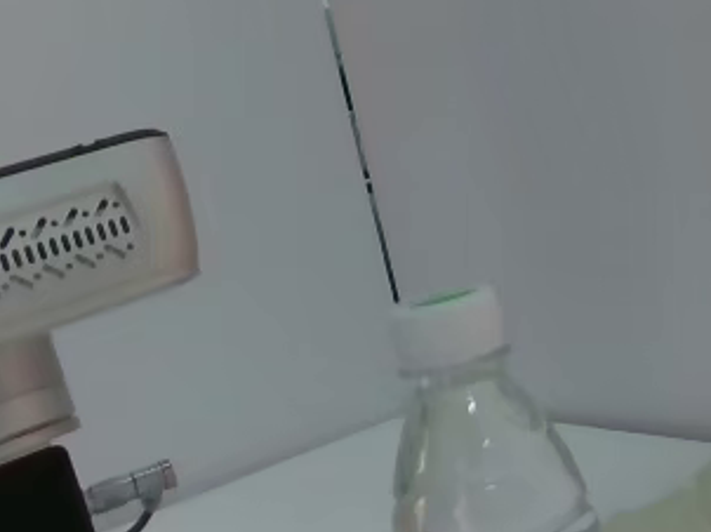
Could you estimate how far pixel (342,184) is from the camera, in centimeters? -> It's 103.6 cm away.
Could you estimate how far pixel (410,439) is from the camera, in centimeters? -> It's 40.8 cm away.
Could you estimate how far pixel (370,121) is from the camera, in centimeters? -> It's 102.2 cm away.
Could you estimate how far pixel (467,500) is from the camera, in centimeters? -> It's 39.2 cm away.
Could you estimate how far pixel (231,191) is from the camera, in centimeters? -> It's 99.5 cm away.
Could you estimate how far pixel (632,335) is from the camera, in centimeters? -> It's 84.7 cm away.
